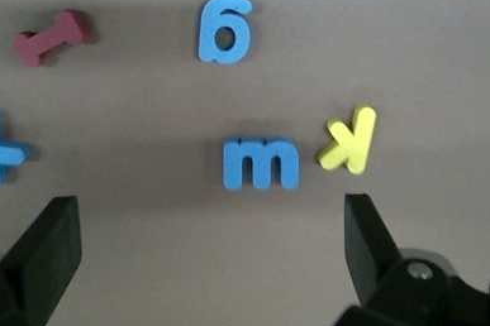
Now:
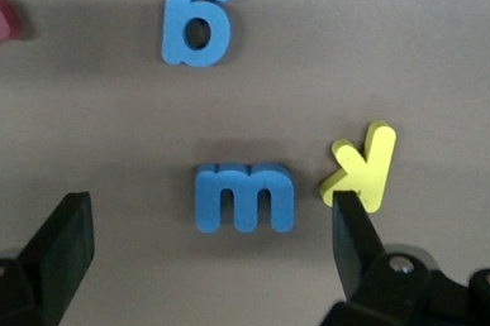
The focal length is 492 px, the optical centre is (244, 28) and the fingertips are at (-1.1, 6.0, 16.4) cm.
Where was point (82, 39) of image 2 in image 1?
[136, 43]
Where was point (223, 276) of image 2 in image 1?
[245, 223]
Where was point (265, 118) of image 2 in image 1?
[276, 102]
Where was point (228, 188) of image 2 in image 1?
[248, 156]
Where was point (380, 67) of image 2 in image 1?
[364, 63]
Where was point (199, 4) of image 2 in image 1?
[226, 16]
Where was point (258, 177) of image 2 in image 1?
[272, 147]
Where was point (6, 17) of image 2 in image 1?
[80, 26]
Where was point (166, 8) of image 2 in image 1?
[201, 19]
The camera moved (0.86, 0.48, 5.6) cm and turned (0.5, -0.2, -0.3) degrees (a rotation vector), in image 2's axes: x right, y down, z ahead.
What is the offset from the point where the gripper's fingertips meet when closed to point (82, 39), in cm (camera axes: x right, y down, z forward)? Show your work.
Same point in image 1: (136, 43)
Lens distortion: small
Corrected for the turn = (136, 43) rotated by (-0.5, 0.2, 0.3) degrees = (138, 47)
Shift in x = 138 − 82 = 56 px
Pixels from centre = 138 − 244 = -106 px
Depth = (focal length × move right − pixels from centre × move ahead) / shift = (492 × 0.86 − (-106) × 5.6) / 56 = (423.12 − (-593.6)) / 56 = 1016.72 / 56 = 18.2 cm
Right of the camera = (x − centre x) × depth / focal length = (82 − 244) × 18.2 / 492 = -6.0 cm
Down from the camera = (y − centre y) × depth / focal length = (39 − 28) × 18.2 / 492 = 0.4 cm
From the fingertips = (right, down, depth) − fingertips = (-6.0, 0.4, 18.2) − (-1.1, 6.0, 16.4) = (-4.9, -5.6, 1.8) cm
If I closed now, would that point be between the fingertips? no
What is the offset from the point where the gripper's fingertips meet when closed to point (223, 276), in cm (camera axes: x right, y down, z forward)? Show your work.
Same point in image 1: (245, 223)
Lens distortion: small
Corrected for the turn = (245, 223) rotated by (-0.5, 0.2, 0.3) degrees = (246, 228)
Shift in y = 228 − 276 = -48 px
Pixels from centre = 228 − 28 = 200 px
Depth = (focal length × move down − pixels from centre × move ahead) / shift = (492 × 0.48 − 200 × 5.6) / (-48) = (236.16 − 1120) / (-48) = -883.84 / (-48) = 18.4 cm
Right of the camera = (x − centre x) × depth / focal length = (223 − 244) × 18.4 / 492 = -0.8 cm
Down from the camera = (y − centre y) × depth / focal length = (276 − 28) × 18.4 / 492 = 9.3 cm
From the fingertips = (right, down, depth) − fingertips = (-0.8, 9.3, 18.4) − (-1.1, 6.0, 16.4) = (0.3, 3.3, 2.0) cm
If I closed now, would that point be between the fingertips? no
